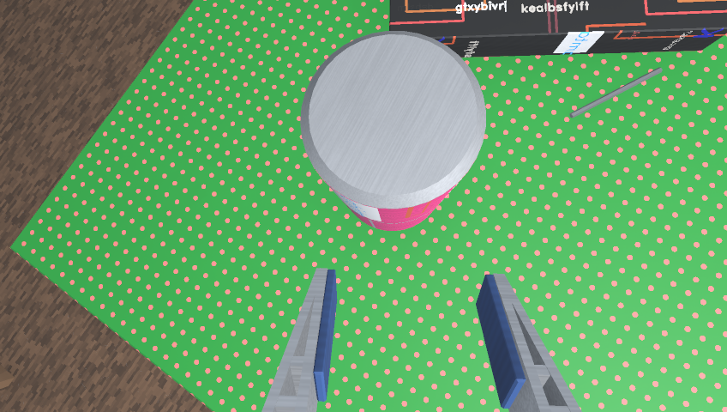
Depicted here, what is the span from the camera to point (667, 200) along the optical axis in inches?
9.19

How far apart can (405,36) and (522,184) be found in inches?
5.86

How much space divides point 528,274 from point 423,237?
0.228 feet

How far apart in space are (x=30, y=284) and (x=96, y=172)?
1264 millimetres

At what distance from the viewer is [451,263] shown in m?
0.239

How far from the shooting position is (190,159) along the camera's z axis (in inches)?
10.31

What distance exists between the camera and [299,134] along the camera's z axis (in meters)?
0.258

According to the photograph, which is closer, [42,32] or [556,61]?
[556,61]

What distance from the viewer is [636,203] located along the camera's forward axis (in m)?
0.235

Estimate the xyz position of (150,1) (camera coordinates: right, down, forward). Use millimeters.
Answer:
(-726, -696, 1263)

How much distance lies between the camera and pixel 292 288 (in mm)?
244

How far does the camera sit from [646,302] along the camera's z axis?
0.226 metres

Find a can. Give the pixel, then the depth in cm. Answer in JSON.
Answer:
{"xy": [393, 125], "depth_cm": 12.7}

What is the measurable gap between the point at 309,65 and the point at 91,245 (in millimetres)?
199

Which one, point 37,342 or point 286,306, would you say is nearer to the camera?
point 286,306

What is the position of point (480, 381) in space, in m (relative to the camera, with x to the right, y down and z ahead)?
(0.072, 0.108, 0.228)

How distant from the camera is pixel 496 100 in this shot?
0.251m

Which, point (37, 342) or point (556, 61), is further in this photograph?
point (37, 342)
